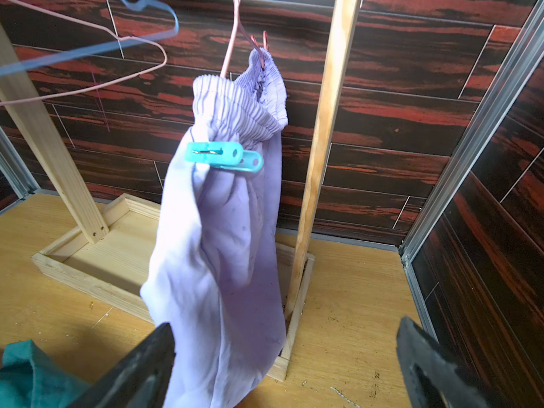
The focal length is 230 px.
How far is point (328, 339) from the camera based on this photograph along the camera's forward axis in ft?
1.49

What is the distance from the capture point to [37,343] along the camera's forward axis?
0.43 meters

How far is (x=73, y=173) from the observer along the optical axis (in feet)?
1.69

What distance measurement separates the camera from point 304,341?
0.45 meters

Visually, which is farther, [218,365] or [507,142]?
[507,142]

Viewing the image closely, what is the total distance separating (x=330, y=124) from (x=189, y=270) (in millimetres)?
179

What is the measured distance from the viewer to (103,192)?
0.75 m

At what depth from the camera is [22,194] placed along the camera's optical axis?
0.76 meters

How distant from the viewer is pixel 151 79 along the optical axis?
509mm

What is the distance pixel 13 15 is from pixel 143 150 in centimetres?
32.4

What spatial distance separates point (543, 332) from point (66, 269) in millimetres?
821

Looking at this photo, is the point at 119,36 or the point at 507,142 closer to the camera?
the point at 507,142

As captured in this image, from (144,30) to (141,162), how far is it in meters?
0.30

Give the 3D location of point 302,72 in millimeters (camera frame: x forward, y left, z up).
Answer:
(440, -61, 239)

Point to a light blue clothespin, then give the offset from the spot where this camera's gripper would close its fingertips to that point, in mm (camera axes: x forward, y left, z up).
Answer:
(223, 157), offset (55, 36, 78)

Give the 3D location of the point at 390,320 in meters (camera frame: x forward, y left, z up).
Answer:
(0.490, -0.260, -0.237)

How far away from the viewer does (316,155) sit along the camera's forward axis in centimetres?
24.9

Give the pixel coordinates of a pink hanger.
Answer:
(229, 52)

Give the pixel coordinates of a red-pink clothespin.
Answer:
(265, 42)

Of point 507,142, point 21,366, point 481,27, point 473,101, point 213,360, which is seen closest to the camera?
point 213,360
